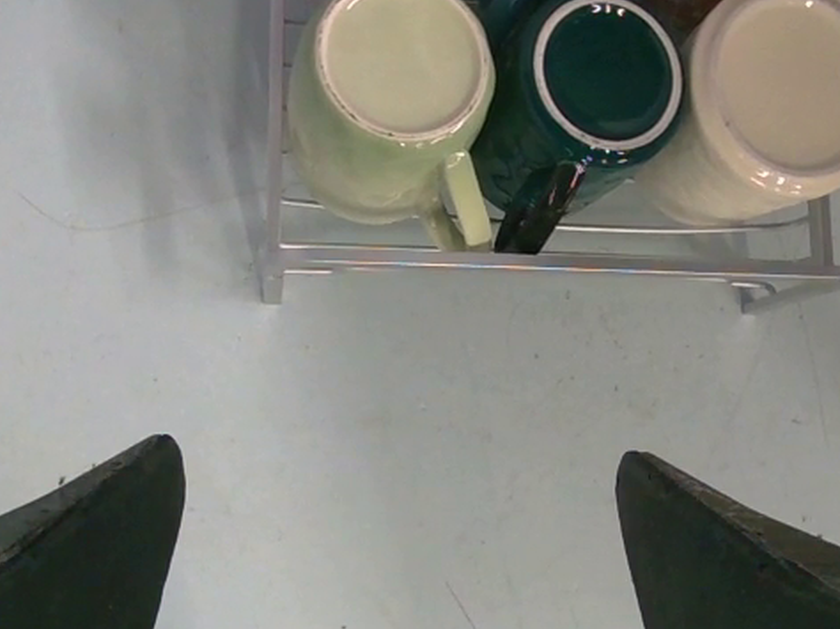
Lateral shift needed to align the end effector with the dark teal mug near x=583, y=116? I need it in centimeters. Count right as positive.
8.0
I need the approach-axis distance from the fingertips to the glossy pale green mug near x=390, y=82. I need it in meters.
0.205
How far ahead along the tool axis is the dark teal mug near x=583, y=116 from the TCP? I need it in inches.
8.3
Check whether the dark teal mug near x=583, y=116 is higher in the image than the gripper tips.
yes
